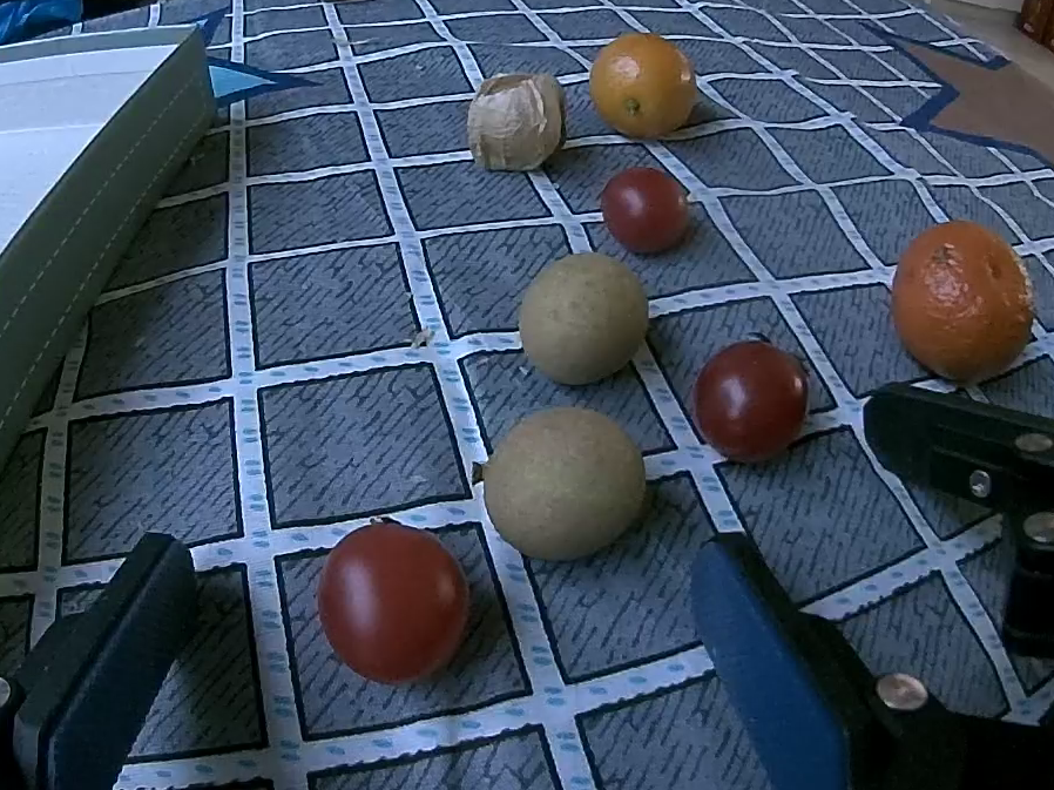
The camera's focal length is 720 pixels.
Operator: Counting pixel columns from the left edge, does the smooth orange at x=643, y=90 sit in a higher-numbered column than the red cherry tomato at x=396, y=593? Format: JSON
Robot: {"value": "yes"}
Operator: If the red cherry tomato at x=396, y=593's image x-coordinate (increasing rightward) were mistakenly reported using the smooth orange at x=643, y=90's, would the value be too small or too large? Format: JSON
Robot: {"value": "too large"}
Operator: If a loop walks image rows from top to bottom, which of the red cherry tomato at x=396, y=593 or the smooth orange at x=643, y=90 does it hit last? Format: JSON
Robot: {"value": "the red cherry tomato"}
